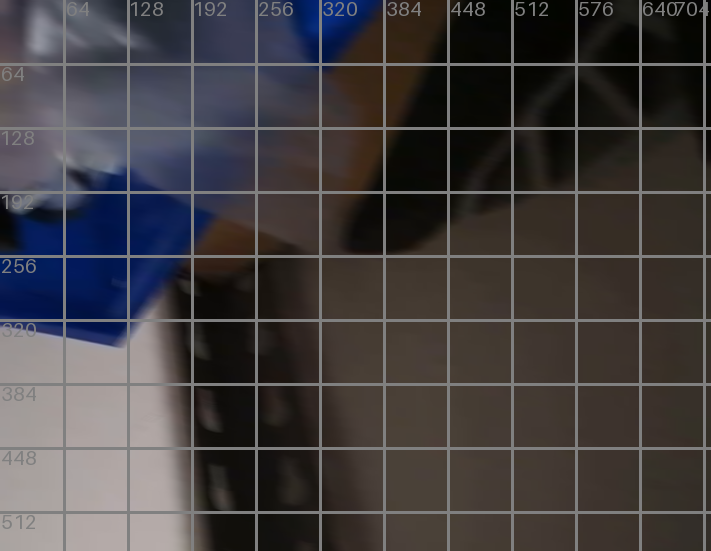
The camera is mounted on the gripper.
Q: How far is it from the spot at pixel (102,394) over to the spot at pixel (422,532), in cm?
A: roughly 22.4 centimeters
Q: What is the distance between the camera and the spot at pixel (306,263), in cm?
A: roughly 32.8 centimeters
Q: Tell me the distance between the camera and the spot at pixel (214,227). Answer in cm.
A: roughly 29.8 centimeters
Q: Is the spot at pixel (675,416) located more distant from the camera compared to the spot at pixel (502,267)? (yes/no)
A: no
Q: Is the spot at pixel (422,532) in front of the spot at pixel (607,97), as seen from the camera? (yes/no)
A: no
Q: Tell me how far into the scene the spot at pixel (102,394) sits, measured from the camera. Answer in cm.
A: roughly 36.8 centimeters
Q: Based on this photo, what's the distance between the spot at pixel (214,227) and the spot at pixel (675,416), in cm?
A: roughly 20.0 centimeters
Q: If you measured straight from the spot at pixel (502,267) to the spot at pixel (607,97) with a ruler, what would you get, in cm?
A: roughly 19.9 centimeters
